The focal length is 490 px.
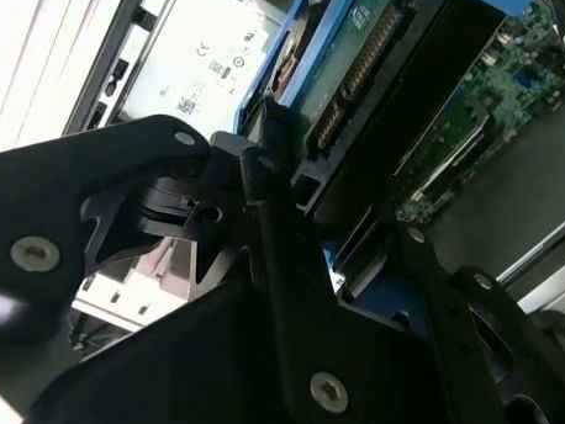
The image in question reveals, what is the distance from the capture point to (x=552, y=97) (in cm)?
44.3

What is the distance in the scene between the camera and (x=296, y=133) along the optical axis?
0.143 meters

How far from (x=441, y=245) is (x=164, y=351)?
47.4 centimetres

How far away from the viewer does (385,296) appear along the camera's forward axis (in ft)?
0.377

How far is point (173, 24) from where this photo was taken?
11.19 inches

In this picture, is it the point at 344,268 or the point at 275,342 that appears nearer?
the point at 275,342

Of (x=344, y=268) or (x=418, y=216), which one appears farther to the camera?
(x=418, y=216)

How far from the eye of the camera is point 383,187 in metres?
0.126

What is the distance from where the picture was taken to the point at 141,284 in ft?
2.104

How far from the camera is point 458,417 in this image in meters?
0.072

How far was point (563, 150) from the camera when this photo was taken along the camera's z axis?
407 mm

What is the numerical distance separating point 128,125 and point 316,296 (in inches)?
2.15

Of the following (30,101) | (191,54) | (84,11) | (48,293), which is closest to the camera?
(48,293)

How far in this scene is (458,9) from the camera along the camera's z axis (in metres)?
0.101

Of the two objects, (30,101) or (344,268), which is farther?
(30,101)

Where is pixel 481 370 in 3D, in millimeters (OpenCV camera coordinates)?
(34, 27, 84)

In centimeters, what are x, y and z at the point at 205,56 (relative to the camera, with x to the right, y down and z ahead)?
(-4.7, -9.6, 29.6)

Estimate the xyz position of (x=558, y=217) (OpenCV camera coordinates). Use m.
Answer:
(0.208, 0.004, 0.368)

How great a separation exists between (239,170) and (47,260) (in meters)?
0.057

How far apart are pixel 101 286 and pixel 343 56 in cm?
59.2

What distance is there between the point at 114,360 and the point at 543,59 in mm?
470

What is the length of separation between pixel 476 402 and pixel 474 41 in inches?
2.88

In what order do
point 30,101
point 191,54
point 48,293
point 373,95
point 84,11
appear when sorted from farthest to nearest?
1. point 30,101
2. point 84,11
3. point 191,54
4. point 373,95
5. point 48,293
